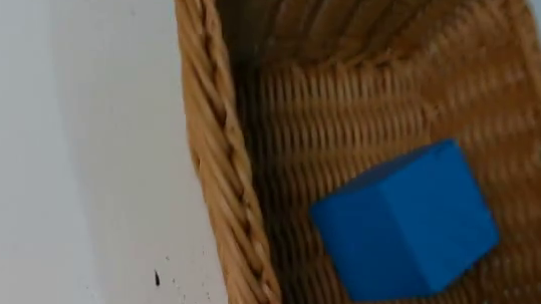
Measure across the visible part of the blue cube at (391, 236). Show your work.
Real span ≈ 6.8 cm
Endpoints: (335, 263), (481, 194)
Span in the image = √((481 − 335)² + (263 − 194)²) = 161 px
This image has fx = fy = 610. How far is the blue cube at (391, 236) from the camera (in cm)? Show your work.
Distance from the camera = focal length × real span ÷ span in the image = 610 × 6.8 ÷ 161 = 25.8 cm
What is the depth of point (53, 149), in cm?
23.9
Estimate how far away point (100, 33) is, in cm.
25.7
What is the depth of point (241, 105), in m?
0.28
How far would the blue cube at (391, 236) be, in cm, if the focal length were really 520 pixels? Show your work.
Distance from the camera = focal length × real span ÷ span in the image = 520 × 6.8 ÷ 161 = 22.0 cm
